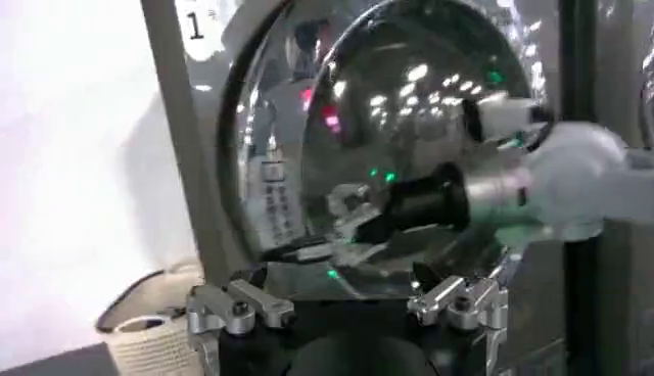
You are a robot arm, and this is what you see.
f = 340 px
[INFO] Euclidean the point at (212, 237)–the point at (622, 316) (inches): 32
[INFO] distance from camera to the point at (638, 134) (inches): 26
[INFO] depth at the point at (596, 192) (inches): 12
[INFO] the point at (634, 261) → the point at (596, 192) length (inches): 21
[INFO] camera range to the point at (526, 206) (inches): 13
